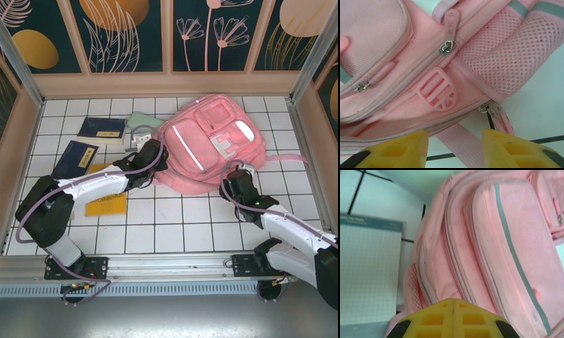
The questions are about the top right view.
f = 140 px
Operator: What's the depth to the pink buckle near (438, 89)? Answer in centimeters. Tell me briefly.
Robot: The camera sees the pink buckle near (438, 89) at a depth of 12.6cm.
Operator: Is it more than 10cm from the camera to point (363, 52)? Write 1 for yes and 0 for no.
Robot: 1
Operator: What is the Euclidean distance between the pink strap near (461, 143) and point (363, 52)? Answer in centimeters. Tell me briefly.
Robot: The direct distance between the pink strap near (461, 143) and point (363, 52) works out to 13.6cm.
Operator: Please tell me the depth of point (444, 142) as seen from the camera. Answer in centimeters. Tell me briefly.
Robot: Along the camera's viewing axis, point (444, 142) is 14.7cm out.
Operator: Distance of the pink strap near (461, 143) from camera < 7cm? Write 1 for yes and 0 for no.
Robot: 0
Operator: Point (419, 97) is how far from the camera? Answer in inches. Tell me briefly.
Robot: The depth of point (419, 97) is 5.1in.
